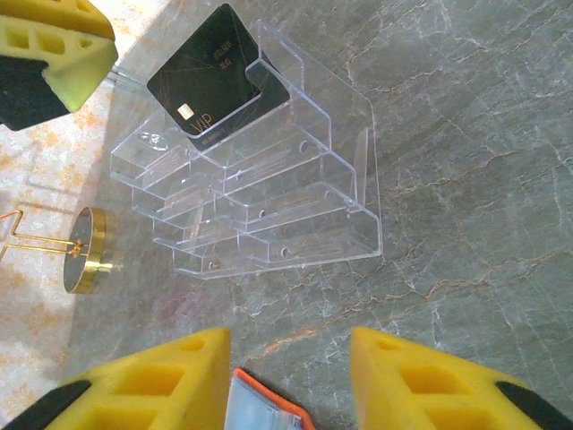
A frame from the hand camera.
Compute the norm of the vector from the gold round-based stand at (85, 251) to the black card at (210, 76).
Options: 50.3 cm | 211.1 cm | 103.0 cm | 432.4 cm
50.3 cm
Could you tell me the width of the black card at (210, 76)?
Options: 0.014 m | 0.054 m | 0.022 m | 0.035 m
0.054 m
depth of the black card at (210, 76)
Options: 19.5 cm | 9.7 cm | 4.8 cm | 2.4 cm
19.5 cm
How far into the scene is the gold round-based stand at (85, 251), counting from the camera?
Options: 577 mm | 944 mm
577 mm
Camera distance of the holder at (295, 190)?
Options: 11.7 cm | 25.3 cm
25.3 cm
